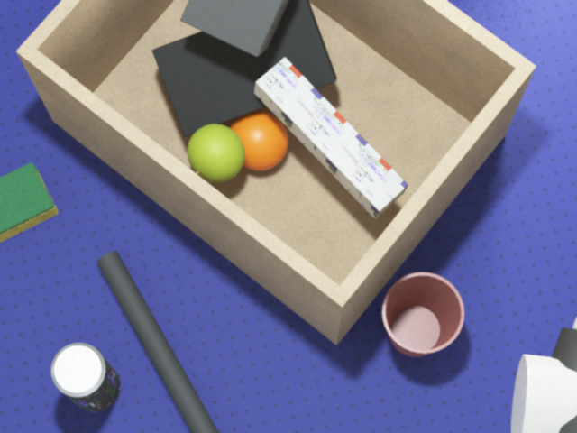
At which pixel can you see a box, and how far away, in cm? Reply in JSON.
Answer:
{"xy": [233, 74], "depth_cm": 155.5}

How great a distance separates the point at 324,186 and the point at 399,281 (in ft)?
0.588

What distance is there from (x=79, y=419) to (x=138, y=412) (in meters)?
0.062

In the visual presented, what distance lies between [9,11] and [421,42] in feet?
1.563

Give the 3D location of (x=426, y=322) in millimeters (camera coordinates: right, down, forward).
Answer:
(147, 113, 1583)

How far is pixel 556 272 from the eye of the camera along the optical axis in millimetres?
1599

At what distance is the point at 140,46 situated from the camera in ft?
5.457

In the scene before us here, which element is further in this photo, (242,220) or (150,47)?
(150,47)

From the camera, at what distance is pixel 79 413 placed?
1567 mm

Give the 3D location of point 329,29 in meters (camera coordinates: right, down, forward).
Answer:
(0.046, -0.210, 1.666)

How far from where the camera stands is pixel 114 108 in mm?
1646

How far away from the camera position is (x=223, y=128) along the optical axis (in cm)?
154.0

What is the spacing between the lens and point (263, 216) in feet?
5.296

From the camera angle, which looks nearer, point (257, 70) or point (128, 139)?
point (128, 139)

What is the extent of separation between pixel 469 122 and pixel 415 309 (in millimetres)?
219

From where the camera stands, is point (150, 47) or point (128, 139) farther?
point (150, 47)

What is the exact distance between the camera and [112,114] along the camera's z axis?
4.647 feet

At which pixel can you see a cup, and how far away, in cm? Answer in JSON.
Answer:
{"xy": [422, 314], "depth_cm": 158.5}

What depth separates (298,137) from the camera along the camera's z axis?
1.528 metres
